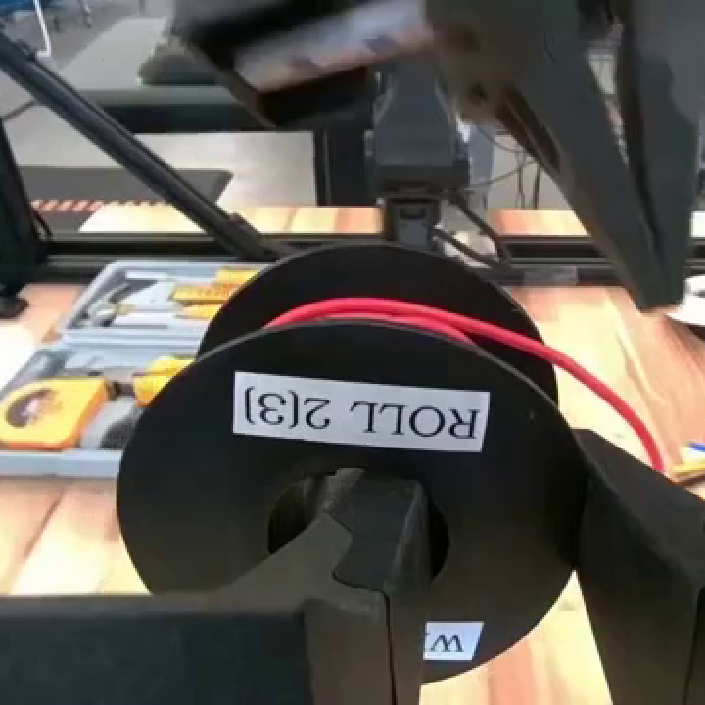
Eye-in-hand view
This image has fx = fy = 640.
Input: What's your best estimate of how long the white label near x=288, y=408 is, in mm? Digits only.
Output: 33
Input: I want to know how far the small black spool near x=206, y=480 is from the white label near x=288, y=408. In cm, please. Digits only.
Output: 1.8
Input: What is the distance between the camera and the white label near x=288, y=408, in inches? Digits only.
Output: 3.2
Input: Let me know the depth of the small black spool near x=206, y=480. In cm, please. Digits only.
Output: 8.8
